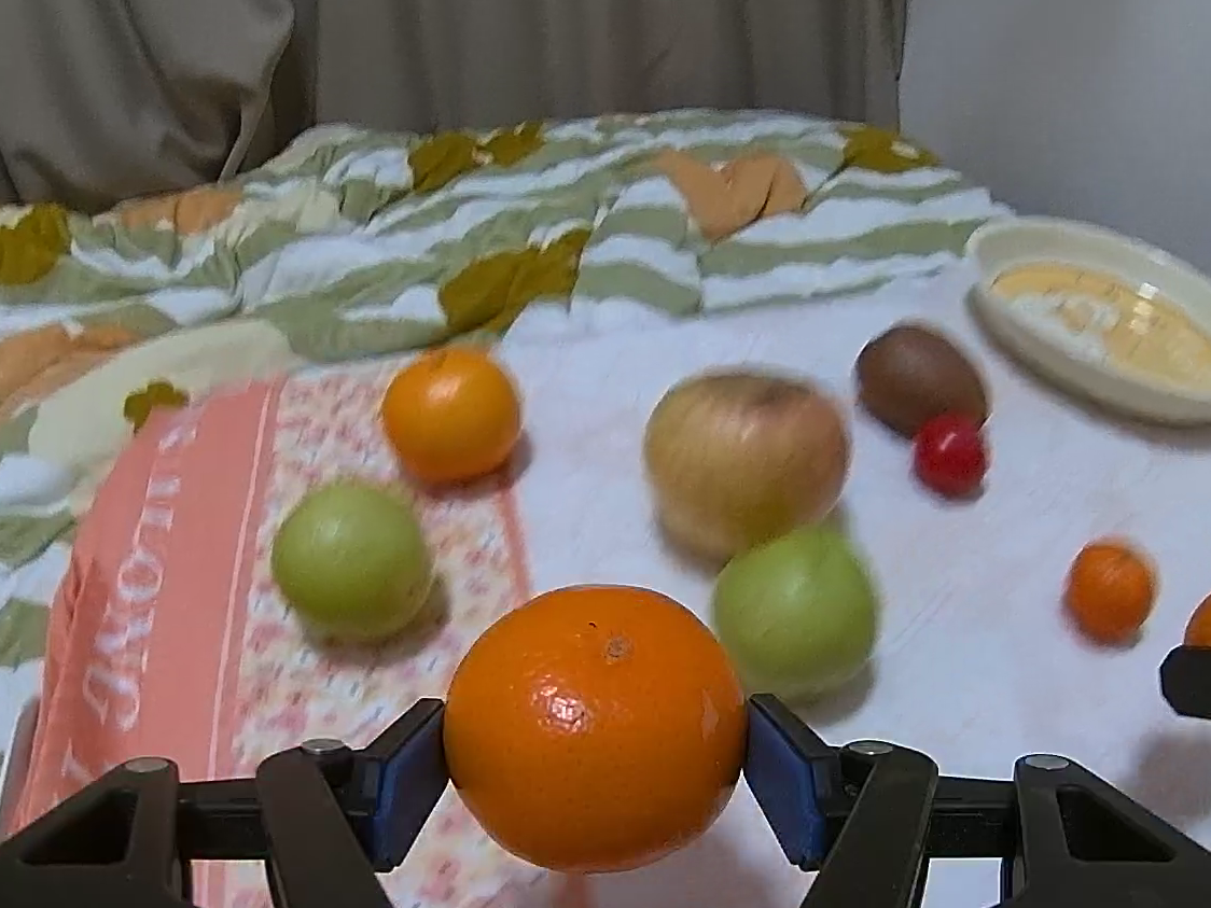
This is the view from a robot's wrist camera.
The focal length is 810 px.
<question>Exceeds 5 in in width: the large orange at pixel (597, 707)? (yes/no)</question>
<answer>No.</answer>
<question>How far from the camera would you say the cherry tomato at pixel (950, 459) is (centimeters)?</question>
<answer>30.0 cm.</answer>
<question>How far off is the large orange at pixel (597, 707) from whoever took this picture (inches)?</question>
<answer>5.0 in.</answer>
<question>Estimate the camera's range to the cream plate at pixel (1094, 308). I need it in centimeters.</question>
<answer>41.5 cm.</answer>
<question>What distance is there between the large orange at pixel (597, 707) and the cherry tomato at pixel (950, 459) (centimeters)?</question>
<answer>23.0 cm.</answer>
